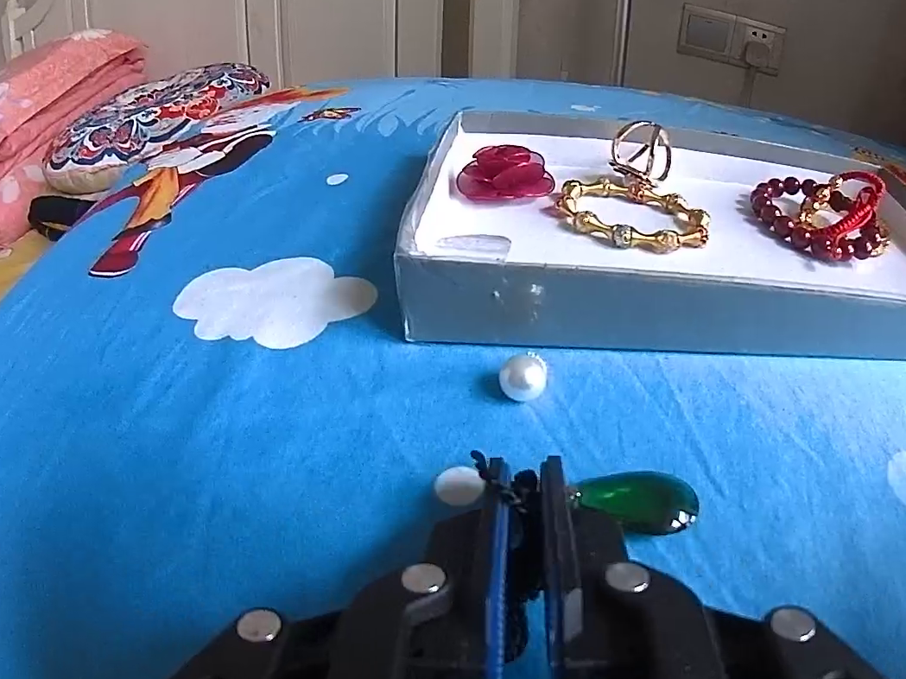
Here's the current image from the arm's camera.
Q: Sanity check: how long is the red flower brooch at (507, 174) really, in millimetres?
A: 44 mm.
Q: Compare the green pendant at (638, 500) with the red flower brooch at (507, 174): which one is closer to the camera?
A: The green pendant is nearer the lens.
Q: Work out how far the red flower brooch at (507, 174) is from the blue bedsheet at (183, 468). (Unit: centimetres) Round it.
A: Best guess: 19 cm.
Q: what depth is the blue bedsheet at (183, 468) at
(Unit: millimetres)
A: Looks like 127 mm.
